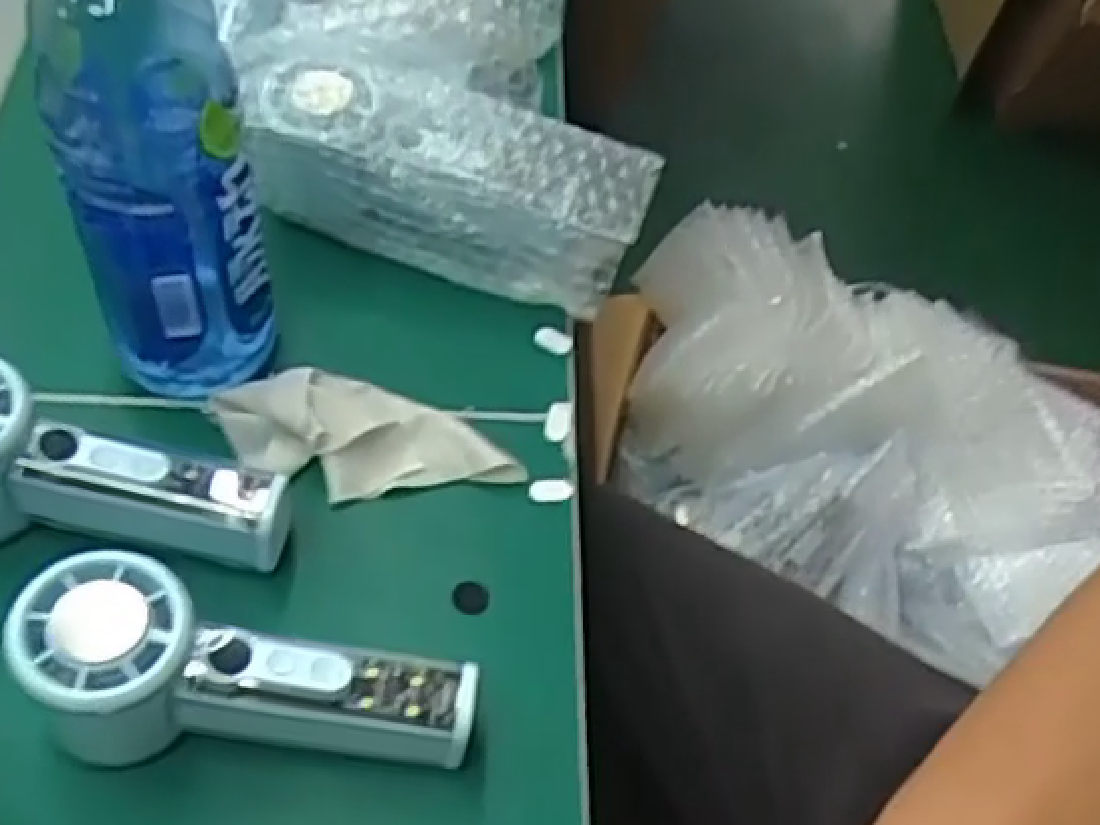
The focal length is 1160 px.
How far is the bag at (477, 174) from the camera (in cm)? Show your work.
Endpoints: (241, 101), (635, 241)
Physical size ~ 19.8 cm
Size in the image = sqrt((635 - 241)**2 + (241 - 101)**2) = 418 px
Distance = focal length * physical size / size in the image = 1160 * 19.8 / 418 = 54.9 cm
